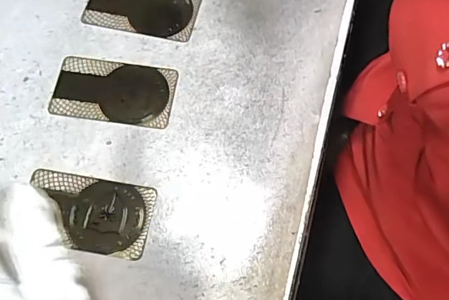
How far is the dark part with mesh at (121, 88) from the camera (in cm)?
30.5
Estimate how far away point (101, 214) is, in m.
0.274
